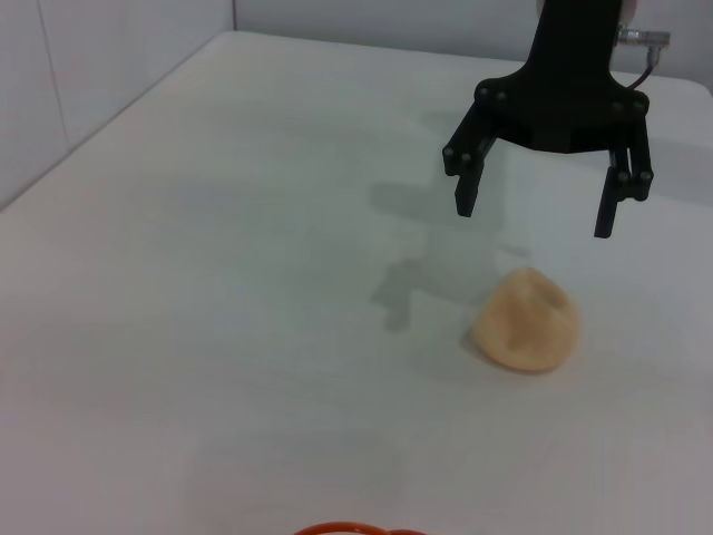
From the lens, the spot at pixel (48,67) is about 512 mm away.
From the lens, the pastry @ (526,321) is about 398 mm away.
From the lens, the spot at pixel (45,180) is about 531 mm away.
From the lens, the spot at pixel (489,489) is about 329 mm away.
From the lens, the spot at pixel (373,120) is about 664 mm away.
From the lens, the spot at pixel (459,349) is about 407 mm away.
